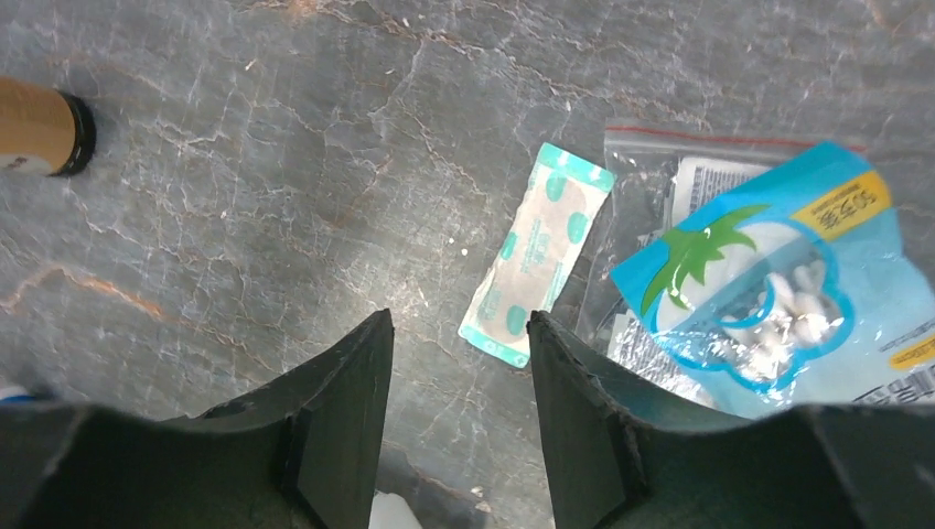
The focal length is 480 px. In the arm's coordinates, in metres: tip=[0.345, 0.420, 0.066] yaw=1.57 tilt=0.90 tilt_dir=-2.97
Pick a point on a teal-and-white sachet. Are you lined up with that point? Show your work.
Teal-and-white sachet: at (569, 184)
Going straight down, the gripper lands at: (488, 305)
Offset right in the picture: about 0.033 m
Offset up in the picture: about 0.049 m
Picture right, in the arm's axes = (cos(yaw), sin(yaw)) = (cos(1.57), sin(1.57)) = (0.001, 1.000)
Picture up, in the arm's axes = (-sin(yaw), cos(yaw)) = (-1.000, 0.001)
Move = offset right * picture right + offset up * picture up = 0.033 * (0.001, 1.000) + 0.049 * (-1.000, 0.001) = (-0.049, 0.033) m
New position = tip + move = (0.345, 0.420) + (-0.049, 0.033) = (0.296, 0.453) m
Length of the move = sqrt((-0.049)^2 + 0.033^2) = 0.059 m
Lined up (within 0.02 m)? 0.059 >= 0.02, so no
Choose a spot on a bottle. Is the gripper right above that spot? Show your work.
Bottle: at (46, 120)
Going straight down, the gripper lands at: (488, 305)
Offset right in the picture: about -0.208 m
Offset up in the picture: about 0.086 m
Picture right, in the arm's axes = (cos(yaw), sin(yaw)) = (cos(1.57), sin(1.57)) = (0.001, 1.000)
Picture up, in the arm's axes = (-sin(yaw), cos(yaw)) = (-1.000, 0.001)
Move = offset right * picture right + offset up * picture up = -0.208 * (0.001, 1.000) + 0.086 * (-1.000, 0.001) = (-0.086, -0.208) m
New position = tip + move = (0.345, 0.420) + (-0.086, -0.208) = (0.259, 0.212) m
Length of the move = sqrt((-0.086)^2 + (-0.208)^2) = 0.225 m
Lined up (within 0.02 m)? 0.225 >= 0.02, so no
